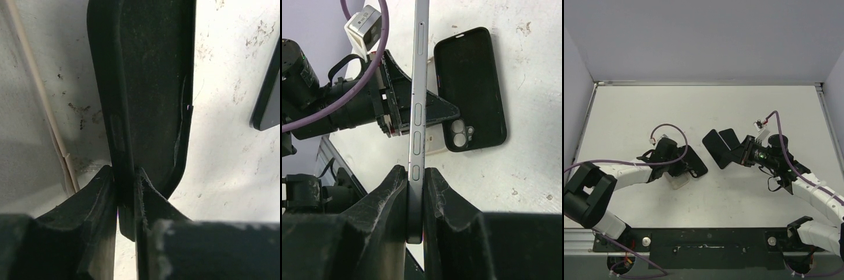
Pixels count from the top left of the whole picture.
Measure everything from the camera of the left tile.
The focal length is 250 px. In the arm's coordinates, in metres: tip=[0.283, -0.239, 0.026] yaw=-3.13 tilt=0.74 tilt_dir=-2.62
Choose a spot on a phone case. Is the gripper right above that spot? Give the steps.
Phone case: at (149, 76)
Spot straight below the gripper: (109, 158)
Offset right in the picture ≈ 0.025 m
Offset up in the picture ≈ 0.051 m
Picture right, in the arm's axes = (cos(yaw), sin(yaw)) = (cos(-3.13), sin(-3.13)) = (-1.000, -0.012)
Picture up, in the arm's axes = (-sin(yaw), cos(yaw)) = (0.012, -1.000)
Move = offset right · picture right + offset up · picture up = 0.025 · (-1.000, -0.012) + 0.051 · (0.012, -1.000) = (-0.024, -0.051) m
Target = tip + move = (0.283, -0.239) + (-0.024, -0.051) = (0.259, -0.290) m
Length of the move = √((-0.024)² + (-0.051)²) = 0.056 m
Lined up (within 0.02 m)? 0.056 ≥ 0.02, so no
